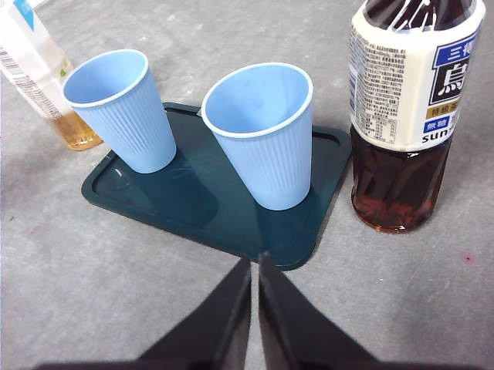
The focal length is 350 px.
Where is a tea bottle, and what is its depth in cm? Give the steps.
Location: (401, 108)
Opposite edges: (350, 94), (455, 121)
Size in pixels = sqrt((455 - 350)^2 + (121 - 94)^2) = 108 px
Real size ≈ 6.0 cm
Depth = focal length * real size / size in pixels = 350 * 6.0 / 108 = 19.4 cm
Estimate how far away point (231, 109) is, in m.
0.285
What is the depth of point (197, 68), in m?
0.496
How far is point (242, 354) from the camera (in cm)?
10.1
